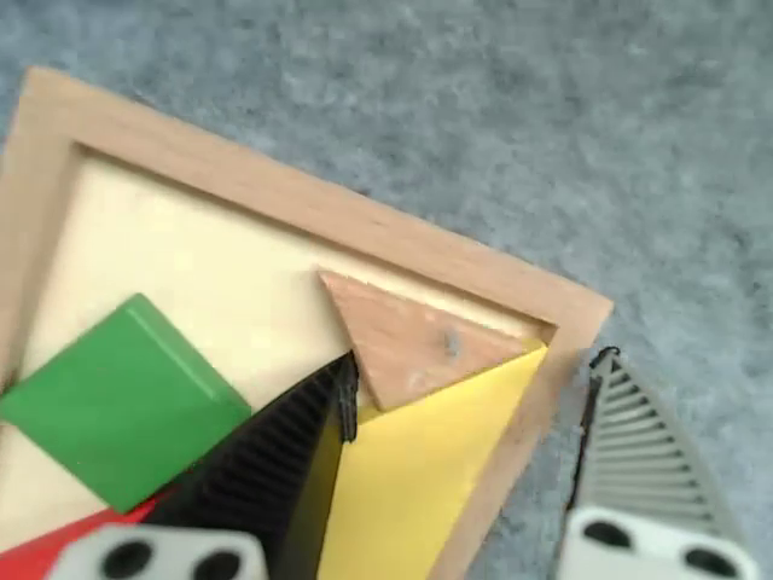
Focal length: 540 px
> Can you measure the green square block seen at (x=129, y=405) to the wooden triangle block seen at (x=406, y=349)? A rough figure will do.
6 centimetres
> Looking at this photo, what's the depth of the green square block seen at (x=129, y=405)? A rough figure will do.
11 centimetres
